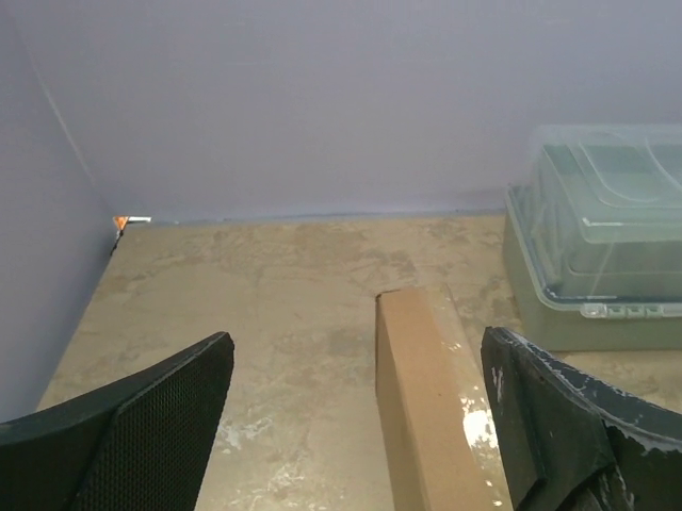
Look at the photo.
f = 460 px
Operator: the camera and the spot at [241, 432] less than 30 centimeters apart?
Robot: No.
